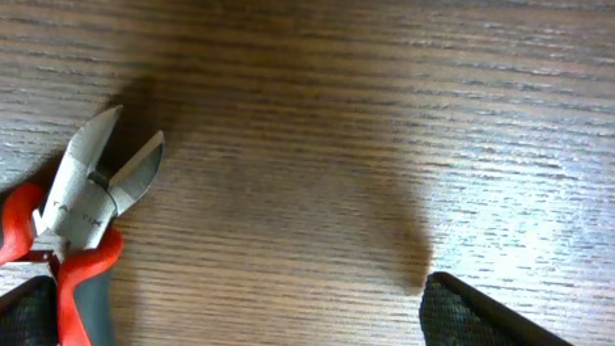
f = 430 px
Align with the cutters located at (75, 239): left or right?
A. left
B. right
A.
